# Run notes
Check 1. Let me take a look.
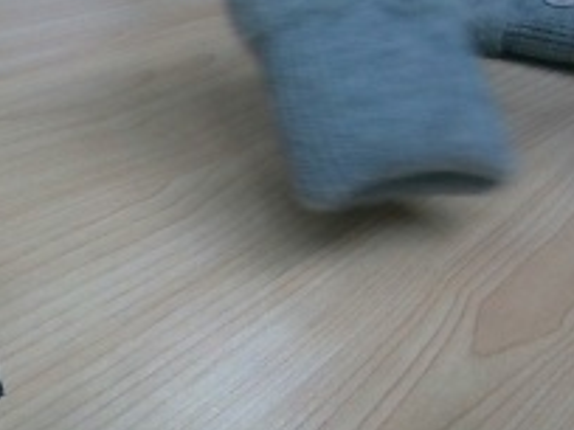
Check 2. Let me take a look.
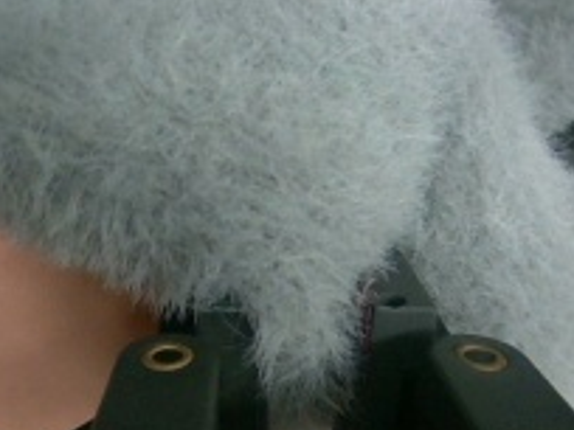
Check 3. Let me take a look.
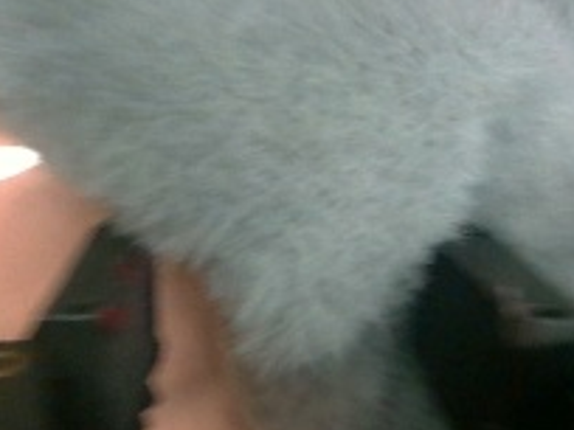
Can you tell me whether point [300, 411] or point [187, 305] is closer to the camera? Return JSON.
{"answer": "point [300, 411]"}
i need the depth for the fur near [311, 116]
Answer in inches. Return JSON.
{"answer_in": 3.2}
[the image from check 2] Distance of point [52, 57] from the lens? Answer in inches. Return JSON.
{"answer_in": 2.8}
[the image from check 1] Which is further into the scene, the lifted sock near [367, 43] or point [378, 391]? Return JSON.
{"answer": "lifted sock near [367, 43]"}
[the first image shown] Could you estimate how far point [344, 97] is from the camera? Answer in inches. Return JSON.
{"answer_in": 8.2}
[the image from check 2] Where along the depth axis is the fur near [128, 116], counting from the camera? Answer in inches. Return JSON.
{"answer_in": 2.9}
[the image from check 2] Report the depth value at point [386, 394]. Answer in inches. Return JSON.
{"answer_in": 3.1}
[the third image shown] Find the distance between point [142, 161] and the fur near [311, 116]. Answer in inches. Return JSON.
{"answer_in": 0.9}
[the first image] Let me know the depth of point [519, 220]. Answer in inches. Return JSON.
{"answer_in": 9.7}
